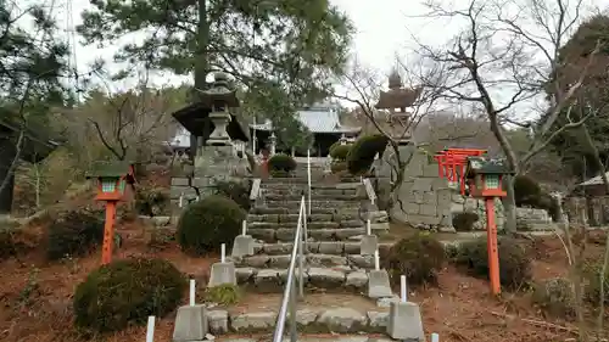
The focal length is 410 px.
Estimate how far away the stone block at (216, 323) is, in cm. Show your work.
Edges: (218, 309), (218, 333)
True size ≈ 24.7 cm
Size in pixels = 333 − 309 = 24 px
Depth = focal length × true size / size in pixels = 410 × 24.7 / 24 = 422.0 cm
